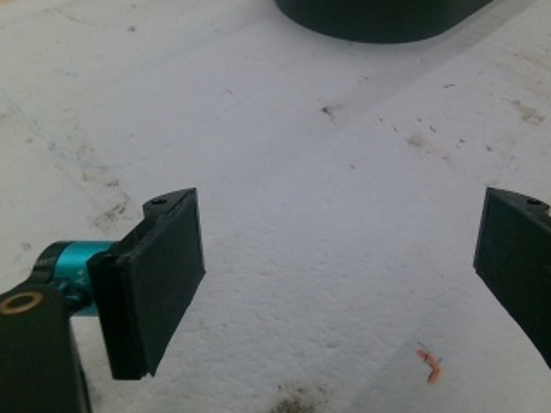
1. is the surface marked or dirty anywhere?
Yes, it has dark smudges and specks on it.
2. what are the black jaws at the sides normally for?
They're for gripping and holding objects.
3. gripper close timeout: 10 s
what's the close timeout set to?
10 s
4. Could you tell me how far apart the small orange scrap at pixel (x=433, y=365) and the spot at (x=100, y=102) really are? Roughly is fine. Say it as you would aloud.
Twenty-one centimetres.
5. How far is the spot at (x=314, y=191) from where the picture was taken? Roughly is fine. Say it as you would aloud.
Seventeen centimetres.
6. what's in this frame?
A wrist or hand-held camera view of two black gripper fingers over a scuffed white surface, with a small orange scrap and part of a dark object at the top.
